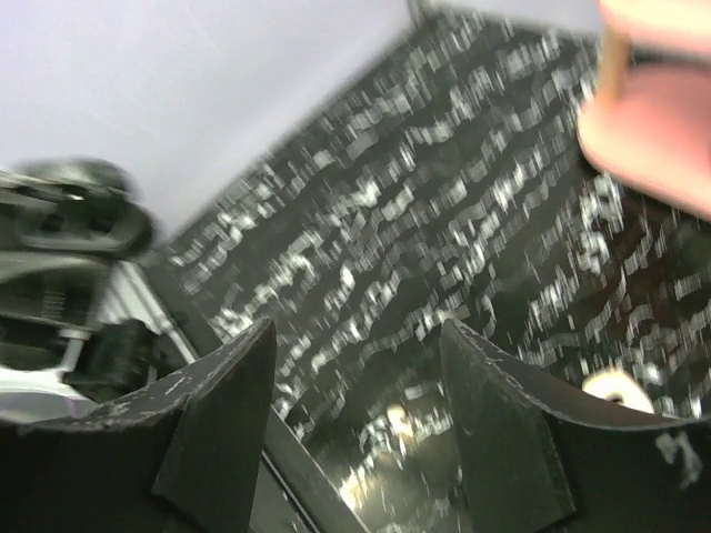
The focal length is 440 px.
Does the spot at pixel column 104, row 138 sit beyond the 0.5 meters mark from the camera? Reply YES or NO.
YES
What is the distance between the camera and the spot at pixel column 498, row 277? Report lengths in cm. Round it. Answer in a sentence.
Seen from the camera, the spot at pixel column 498, row 277 lies at a depth of 50 centimeters.
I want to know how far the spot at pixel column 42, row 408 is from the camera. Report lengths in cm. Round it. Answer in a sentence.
Looking through the camera, the spot at pixel column 42, row 408 is about 62 centimeters away.
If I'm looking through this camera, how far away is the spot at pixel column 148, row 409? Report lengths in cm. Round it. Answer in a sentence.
From where the picture was taken, the spot at pixel column 148, row 409 is about 7 centimeters away.
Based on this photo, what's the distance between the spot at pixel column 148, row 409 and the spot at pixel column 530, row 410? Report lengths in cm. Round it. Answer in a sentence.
The 3D distance between the spot at pixel column 148, row 409 and the spot at pixel column 530, row 410 comes to 6 centimeters.
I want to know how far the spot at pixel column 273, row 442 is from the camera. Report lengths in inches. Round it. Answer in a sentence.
The distance between the lens and the spot at pixel column 273, row 442 is 19 inches.
